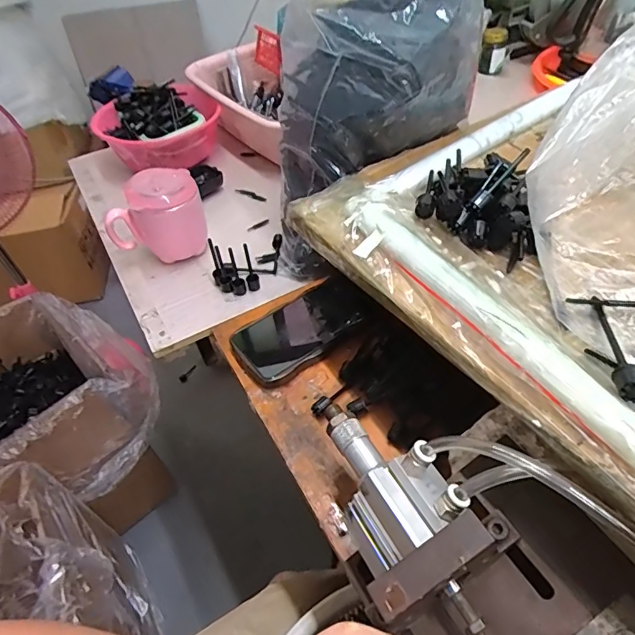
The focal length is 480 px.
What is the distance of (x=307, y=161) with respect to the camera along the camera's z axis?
49.8cm

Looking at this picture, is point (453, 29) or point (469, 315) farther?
point (453, 29)

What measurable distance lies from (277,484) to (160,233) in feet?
2.422

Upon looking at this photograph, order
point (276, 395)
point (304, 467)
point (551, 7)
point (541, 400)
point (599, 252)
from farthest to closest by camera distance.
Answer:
point (551, 7)
point (276, 395)
point (304, 467)
point (599, 252)
point (541, 400)

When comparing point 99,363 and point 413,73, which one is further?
point 99,363

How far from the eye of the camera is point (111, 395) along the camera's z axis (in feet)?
2.761

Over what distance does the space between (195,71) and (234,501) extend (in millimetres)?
887

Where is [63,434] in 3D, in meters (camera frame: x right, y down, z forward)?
(-0.412, 0.190, 0.772)

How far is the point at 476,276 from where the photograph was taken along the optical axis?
0.328 meters

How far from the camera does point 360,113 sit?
442 mm

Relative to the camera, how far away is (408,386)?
0.417 meters

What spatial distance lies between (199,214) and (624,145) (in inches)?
16.88

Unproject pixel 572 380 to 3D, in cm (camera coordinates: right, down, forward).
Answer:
(13.7, 3.4, 25.5)

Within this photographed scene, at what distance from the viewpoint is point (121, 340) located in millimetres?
1057

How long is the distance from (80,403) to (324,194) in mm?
604

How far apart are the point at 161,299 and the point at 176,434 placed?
0.740 meters

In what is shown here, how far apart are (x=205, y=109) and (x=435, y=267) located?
1.878 ft

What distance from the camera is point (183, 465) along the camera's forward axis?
3.756 ft

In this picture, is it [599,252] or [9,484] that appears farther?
[9,484]

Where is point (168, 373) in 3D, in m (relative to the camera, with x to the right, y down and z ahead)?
(-0.431, 0.164, 1.379)

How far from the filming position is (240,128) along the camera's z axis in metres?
0.864

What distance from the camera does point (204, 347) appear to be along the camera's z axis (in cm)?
141.6

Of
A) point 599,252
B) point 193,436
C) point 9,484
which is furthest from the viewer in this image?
point 193,436
